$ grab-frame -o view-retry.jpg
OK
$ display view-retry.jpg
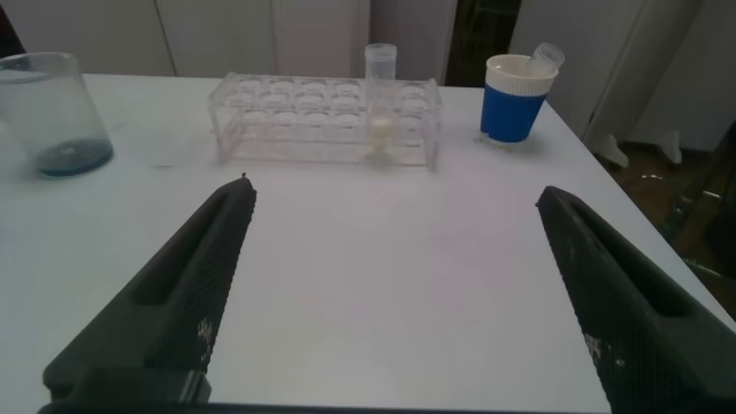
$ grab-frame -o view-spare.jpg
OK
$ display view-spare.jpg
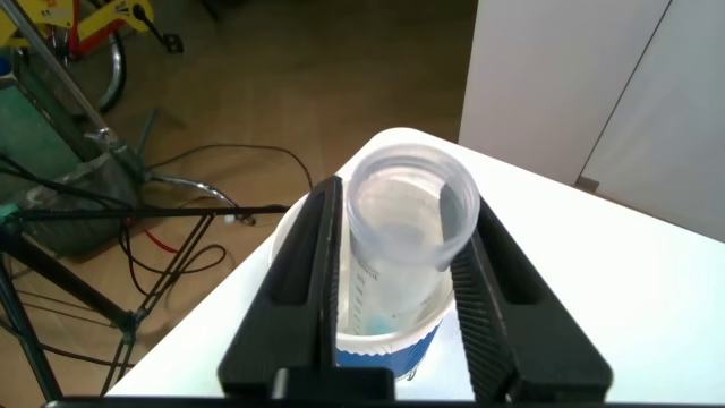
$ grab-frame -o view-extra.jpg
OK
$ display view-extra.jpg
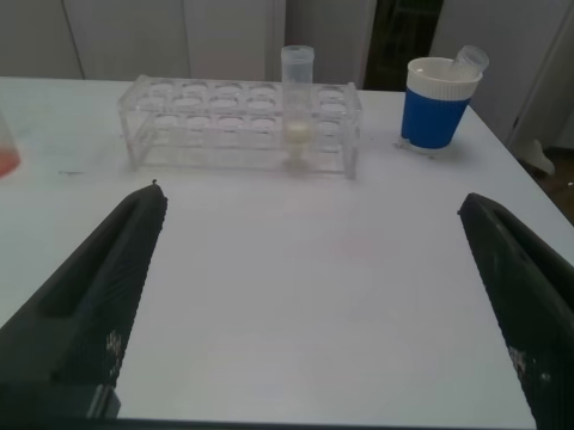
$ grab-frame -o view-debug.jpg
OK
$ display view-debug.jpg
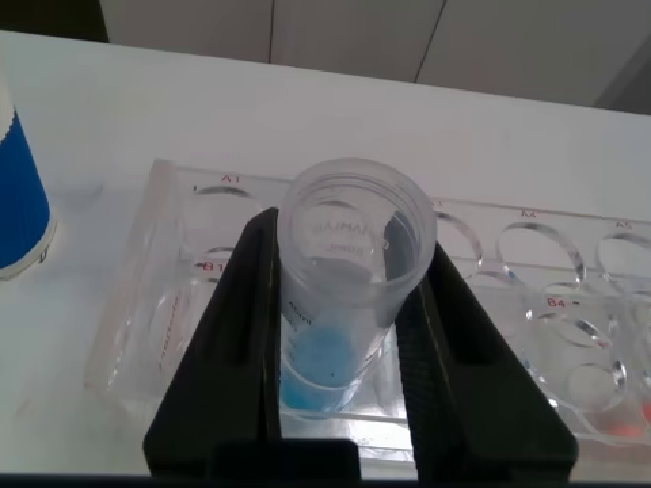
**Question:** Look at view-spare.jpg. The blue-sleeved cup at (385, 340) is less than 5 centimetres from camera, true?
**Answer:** no

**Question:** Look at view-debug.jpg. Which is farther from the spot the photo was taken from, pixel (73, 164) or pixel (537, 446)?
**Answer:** pixel (73, 164)

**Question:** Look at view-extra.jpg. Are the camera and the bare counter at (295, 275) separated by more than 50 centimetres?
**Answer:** no

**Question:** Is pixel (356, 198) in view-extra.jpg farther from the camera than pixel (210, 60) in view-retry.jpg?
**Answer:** no

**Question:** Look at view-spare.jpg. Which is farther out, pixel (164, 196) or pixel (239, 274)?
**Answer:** pixel (164, 196)

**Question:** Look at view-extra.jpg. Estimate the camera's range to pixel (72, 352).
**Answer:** 7.0 centimetres

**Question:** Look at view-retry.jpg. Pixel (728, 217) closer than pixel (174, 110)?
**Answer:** no

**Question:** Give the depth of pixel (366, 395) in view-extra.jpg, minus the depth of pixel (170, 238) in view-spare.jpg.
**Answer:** -104.4 centimetres

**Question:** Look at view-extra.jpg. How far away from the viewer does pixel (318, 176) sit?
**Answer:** 41.5 centimetres

